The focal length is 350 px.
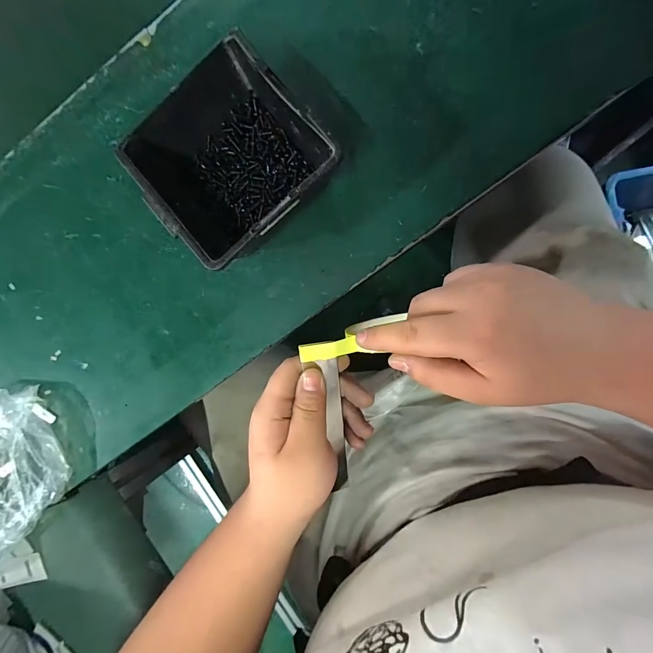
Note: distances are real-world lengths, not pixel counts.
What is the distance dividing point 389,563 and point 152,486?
3.418 ft

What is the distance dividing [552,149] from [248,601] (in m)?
0.554

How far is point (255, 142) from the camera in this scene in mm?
281

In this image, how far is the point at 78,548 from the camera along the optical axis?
0.327 meters

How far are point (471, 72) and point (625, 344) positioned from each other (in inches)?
8.84

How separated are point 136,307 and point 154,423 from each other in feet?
0.339

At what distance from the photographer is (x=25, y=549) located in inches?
12.64

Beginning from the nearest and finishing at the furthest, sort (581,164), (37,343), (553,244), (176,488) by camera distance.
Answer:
(37,343) → (553,244) → (581,164) → (176,488)

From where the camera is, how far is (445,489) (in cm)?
27.8

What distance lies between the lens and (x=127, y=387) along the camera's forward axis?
31.7 centimetres

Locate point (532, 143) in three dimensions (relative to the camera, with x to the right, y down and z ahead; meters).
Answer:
(0.156, -0.139, 0.269)

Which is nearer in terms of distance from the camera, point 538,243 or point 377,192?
point 377,192

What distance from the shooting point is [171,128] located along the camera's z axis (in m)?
0.268

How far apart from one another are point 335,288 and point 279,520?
0.173m

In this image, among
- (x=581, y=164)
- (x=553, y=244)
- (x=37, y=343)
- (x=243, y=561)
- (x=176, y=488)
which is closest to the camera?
(x=243, y=561)

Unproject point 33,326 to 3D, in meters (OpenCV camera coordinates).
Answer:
(-0.270, 0.000, 0.326)

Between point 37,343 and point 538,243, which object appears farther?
point 538,243

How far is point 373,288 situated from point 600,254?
23.2 centimetres

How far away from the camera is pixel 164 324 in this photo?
311 millimetres

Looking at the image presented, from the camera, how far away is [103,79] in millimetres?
311

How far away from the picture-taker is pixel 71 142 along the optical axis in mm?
314

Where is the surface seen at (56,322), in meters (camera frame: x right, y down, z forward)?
(-0.248, -0.004, 0.325)

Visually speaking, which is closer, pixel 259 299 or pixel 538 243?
pixel 259 299
